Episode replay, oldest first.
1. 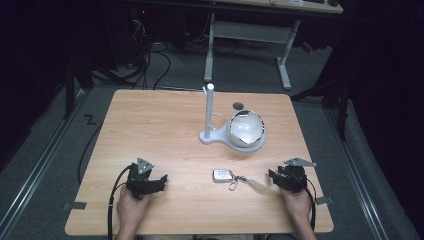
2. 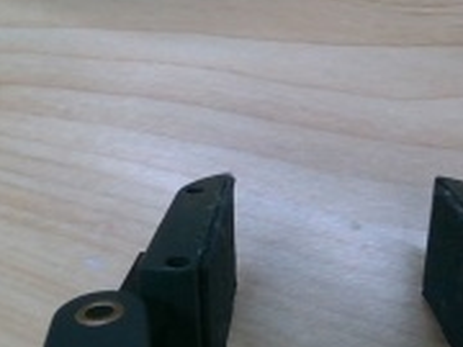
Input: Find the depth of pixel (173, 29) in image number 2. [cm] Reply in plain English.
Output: I'd estimate 14.9cm.
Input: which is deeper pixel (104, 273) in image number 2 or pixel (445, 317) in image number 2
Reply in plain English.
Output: Pixel (104, 273) in image number 2, by depth.
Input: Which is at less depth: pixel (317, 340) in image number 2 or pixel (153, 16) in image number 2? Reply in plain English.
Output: Pixel (317, 340) in image number 2 is closer to the camera.
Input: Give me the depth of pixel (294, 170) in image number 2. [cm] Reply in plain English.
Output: Roughly 12.3cm.
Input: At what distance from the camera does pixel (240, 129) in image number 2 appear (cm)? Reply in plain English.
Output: It's roughly 13.0cm from the lens.
